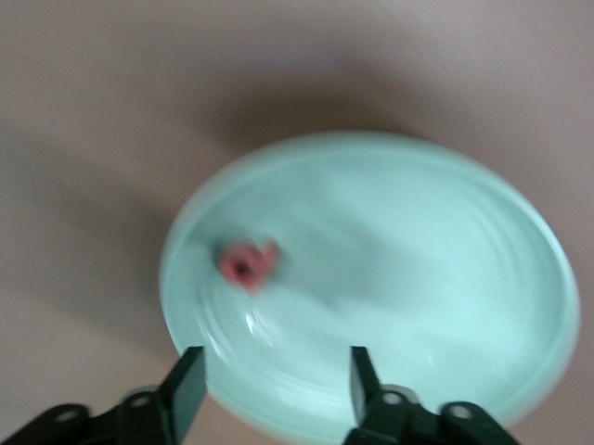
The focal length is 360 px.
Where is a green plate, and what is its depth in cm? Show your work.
Location: (445, 279)
Opposite edges: (162, 306), (568, 265)
Apparent size = √((568 − 162)² + (306 − 265)²) = 408 px
Physical size ≈ 20.1 cm
Distance from the camera = focal length × physical size ÷ apparent size = 360 × 20.1 ÷ 408 = 17.7 cm
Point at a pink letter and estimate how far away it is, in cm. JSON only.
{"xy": [248, 264], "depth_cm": 18.8}
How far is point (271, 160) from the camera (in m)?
0.149
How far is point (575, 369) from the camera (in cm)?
20.3
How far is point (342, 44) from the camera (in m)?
0.141
